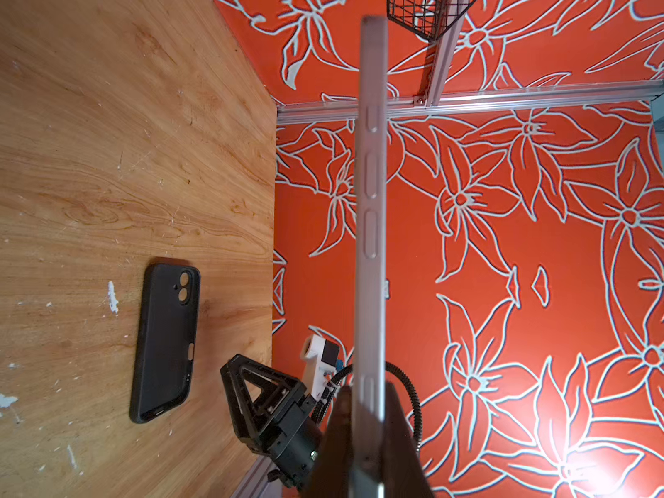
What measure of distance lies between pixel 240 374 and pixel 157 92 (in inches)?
13.10

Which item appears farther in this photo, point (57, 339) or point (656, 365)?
point (656, 365)

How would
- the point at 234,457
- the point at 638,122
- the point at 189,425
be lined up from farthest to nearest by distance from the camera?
the point at 638,122 → the point at 234,457 → the point at 189,425

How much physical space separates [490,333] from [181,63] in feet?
2.42

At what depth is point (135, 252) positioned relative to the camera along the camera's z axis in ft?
1.00

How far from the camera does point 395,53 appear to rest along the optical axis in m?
0.56

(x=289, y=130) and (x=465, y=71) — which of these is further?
(x=289, y=130)

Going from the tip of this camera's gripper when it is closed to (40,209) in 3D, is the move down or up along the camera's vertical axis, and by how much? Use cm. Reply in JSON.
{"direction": "up", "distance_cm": 7.5}

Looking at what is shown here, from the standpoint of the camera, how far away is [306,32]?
0.53 m

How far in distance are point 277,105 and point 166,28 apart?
416 millimetres

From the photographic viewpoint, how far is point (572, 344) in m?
0.58

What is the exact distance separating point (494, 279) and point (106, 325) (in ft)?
2.26

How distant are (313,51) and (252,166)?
255 millimetres

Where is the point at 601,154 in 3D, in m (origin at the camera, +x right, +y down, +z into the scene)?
(0.656, -0.215, 0.608)

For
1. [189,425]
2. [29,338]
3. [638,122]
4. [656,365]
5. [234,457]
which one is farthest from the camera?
[638,122]

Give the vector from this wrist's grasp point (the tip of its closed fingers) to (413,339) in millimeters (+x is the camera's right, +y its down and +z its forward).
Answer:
(187, 153, 561)

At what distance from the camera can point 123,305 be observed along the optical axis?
0.29 m

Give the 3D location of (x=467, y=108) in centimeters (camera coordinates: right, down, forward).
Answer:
(34.7, -33.7, 67.4)

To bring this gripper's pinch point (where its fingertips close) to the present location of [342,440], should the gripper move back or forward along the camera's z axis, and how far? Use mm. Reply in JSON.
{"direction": "back", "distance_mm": 24}

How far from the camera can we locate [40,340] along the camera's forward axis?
227mm

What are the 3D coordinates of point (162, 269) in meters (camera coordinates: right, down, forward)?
(-0.185, 0.021, 0.331)

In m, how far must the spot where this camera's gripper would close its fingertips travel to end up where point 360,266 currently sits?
0.05

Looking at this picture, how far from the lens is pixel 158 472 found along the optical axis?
13.03 inches

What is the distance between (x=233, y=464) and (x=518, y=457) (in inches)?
23.20

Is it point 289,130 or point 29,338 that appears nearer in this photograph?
point 29,338

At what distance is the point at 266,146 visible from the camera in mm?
626

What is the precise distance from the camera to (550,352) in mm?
591
